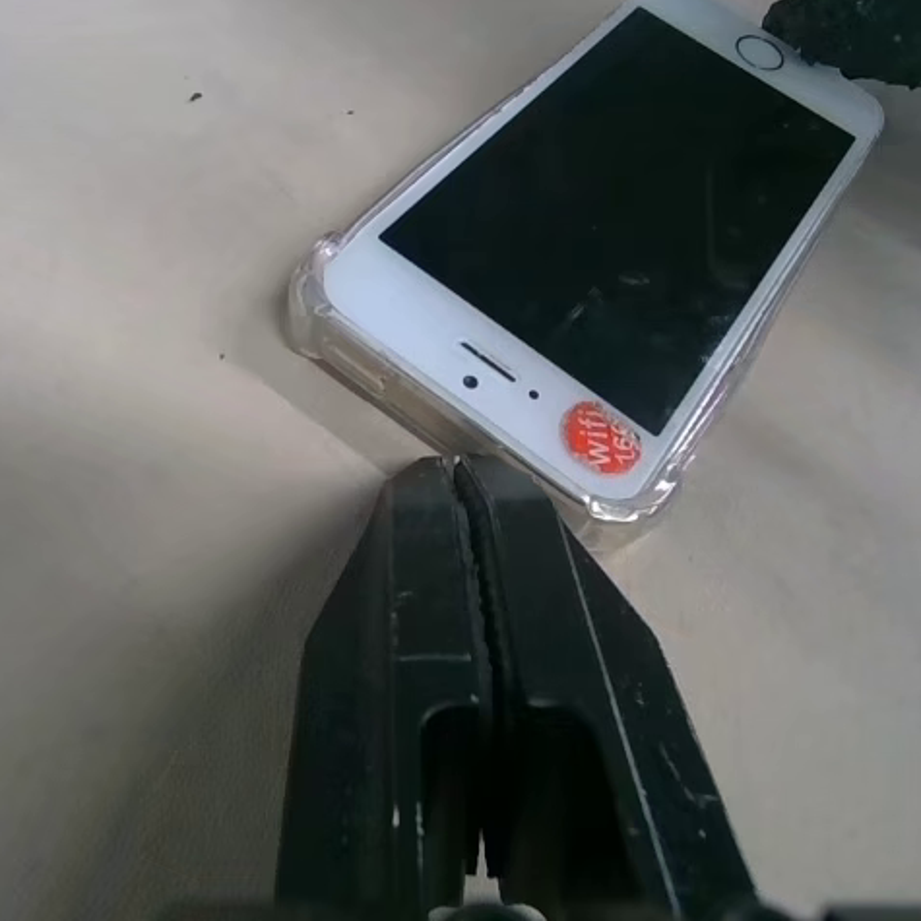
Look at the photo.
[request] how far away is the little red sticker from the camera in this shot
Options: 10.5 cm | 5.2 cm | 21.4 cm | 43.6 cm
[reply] 10.5 cm
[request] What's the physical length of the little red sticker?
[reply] 1.2 cm.
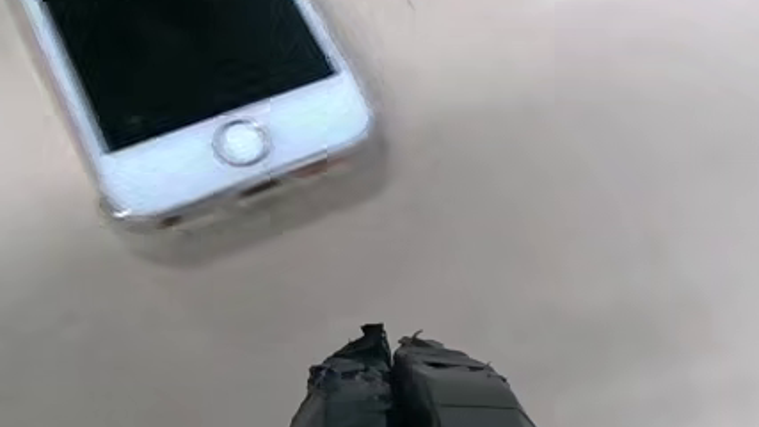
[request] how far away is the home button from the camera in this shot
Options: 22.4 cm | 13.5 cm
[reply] 13.5 cm
